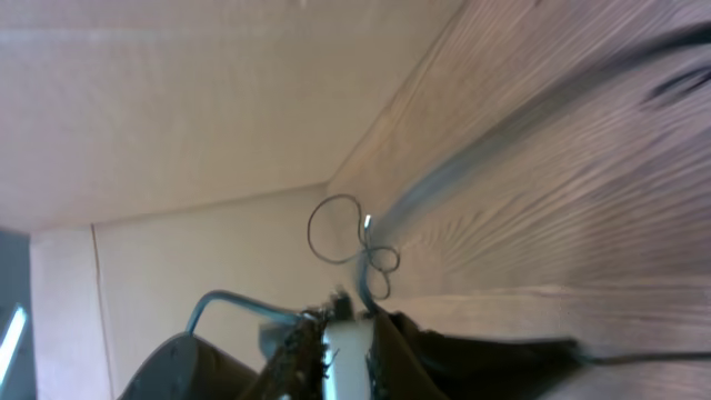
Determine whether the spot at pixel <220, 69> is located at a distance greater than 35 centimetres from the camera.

yes

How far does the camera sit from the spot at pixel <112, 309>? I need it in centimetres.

The spot at pixel <112, 309> sits about 90.3 centimetres away.

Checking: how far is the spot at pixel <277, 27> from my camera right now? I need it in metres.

The spot at pixel <277, 27> sits about 0.419 metres away.

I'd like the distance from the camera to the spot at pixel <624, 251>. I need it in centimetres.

Depth: 35.4 centimetres.

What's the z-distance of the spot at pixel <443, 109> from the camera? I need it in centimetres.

That's 55.6 centimetres.

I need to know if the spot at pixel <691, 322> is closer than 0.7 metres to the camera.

yes

